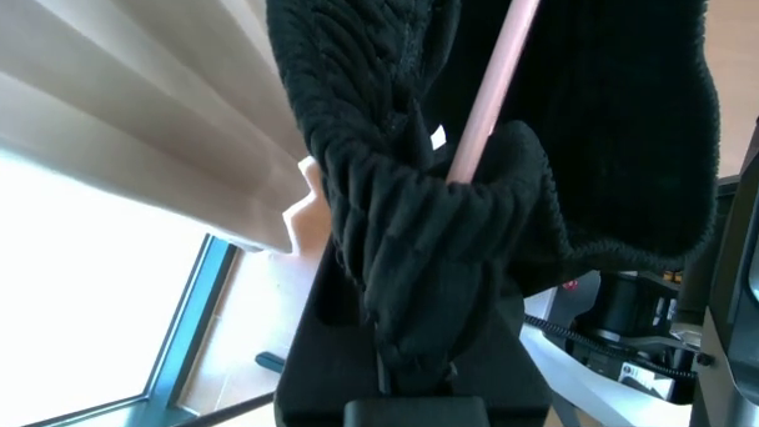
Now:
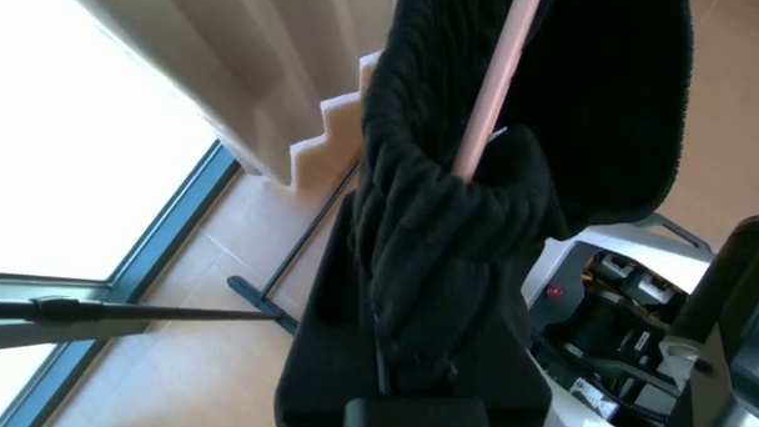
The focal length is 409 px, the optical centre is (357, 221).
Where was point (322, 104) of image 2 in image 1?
[299, 165]
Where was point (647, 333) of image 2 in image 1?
[674, 300]
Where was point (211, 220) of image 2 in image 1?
[225, 305]
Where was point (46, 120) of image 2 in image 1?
[43, 268]
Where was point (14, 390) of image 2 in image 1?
out of view
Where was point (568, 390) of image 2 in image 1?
[616, 377]
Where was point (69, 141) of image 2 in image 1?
[69, 279]
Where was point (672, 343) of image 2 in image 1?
[679, 331]
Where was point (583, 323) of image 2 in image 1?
[609, 306]
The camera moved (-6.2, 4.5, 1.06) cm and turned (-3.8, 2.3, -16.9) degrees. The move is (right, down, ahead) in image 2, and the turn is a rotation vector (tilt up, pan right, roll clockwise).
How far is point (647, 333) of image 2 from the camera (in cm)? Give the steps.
In image 1: (674, 300)
Lens distortion: small
Without the rotation = (674, 300) rotated by (3.8, -2.3, 16.9) degrees = (613, 353)
Shift in x = 613 - 647 = -34 px
Pixels from centre = 613 - 357 = 256 px
Depth = (focal length * move right - pixels from centre * move ahead) / shift = (409 * (-6.2) - 256 * 1.06) / (-34) = (-2535.8 - 271.36) / (-34) = -2807.16 / (-34) = 82.6 cm
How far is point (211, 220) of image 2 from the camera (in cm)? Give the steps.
In image 1: (225, 305)
Lens distortion: small
Without the rotation = (225, 305) rotated by (3.8, -2.3, 16.9) degrees = (193, 234)
Shift in x = 193 - 211 = -18 px
Pixels from centre = 193 - 357 = -164 px
Depth = (focal length * move right - pixels from centre * move ahead) / shift = (409 * (-6.2) - (-164) * 1.06) / (-18) = (-2535.8 - (-173.84)) / (-18) = -2361.96 / (-18) = 131.2 cm
